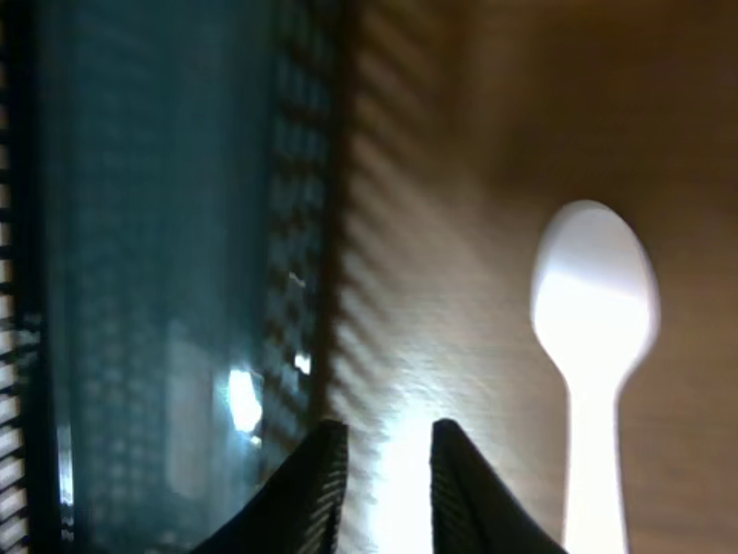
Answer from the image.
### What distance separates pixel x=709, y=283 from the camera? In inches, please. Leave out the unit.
5.6

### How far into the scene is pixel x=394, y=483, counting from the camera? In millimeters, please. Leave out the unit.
177

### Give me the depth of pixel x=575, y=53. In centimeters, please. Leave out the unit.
13.9

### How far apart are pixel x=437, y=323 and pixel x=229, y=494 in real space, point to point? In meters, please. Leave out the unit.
0.106

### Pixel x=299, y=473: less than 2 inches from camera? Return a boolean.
false

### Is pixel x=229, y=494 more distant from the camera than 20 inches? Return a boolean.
false

